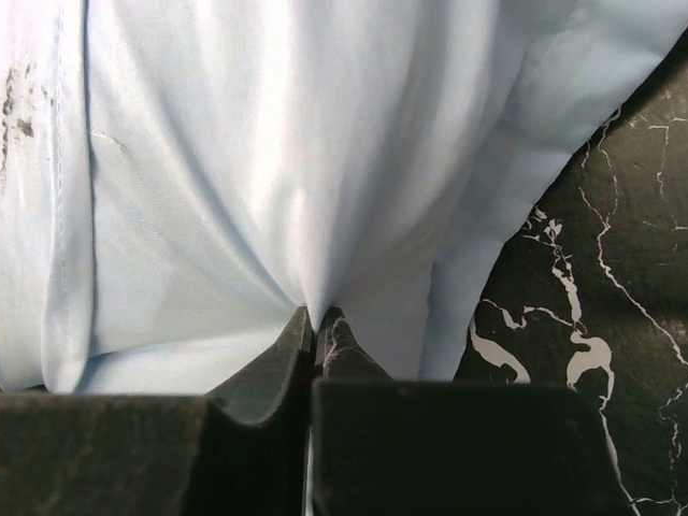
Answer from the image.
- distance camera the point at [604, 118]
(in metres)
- Maybe 0.186 m.
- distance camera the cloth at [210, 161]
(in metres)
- Maybe 0.134 m.
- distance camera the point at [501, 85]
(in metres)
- Maybe 0.151 m.
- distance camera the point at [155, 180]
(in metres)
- Maybe 0.137 m.
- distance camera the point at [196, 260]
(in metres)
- Maybe 0.142 m.
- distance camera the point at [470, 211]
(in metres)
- Maybe 0.211 m.
